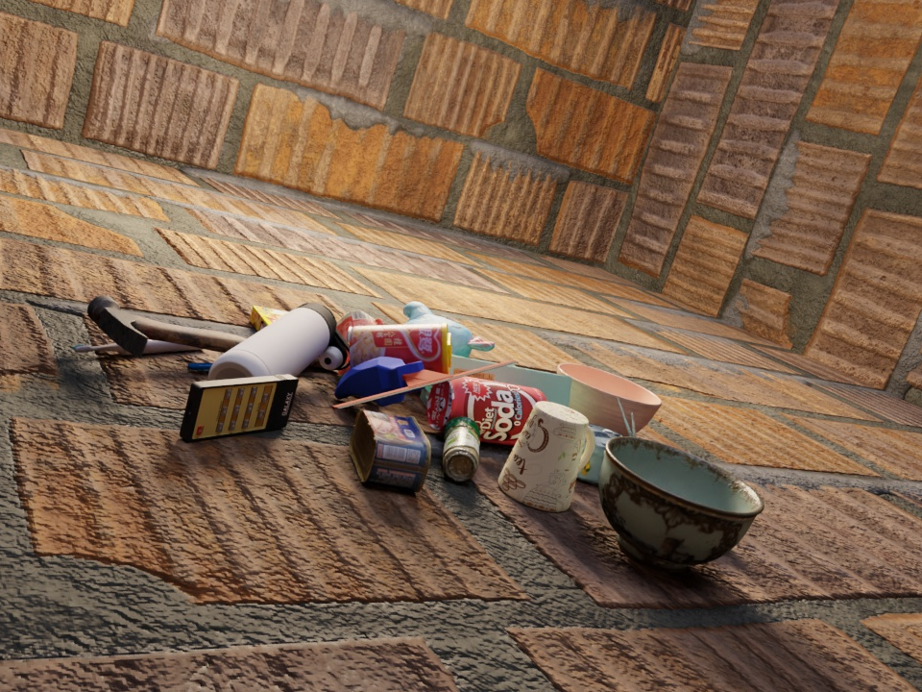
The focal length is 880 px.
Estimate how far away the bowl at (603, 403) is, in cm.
125.3
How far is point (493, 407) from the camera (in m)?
1.032
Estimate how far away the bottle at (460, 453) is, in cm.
96.4
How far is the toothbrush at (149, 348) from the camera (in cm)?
102.2
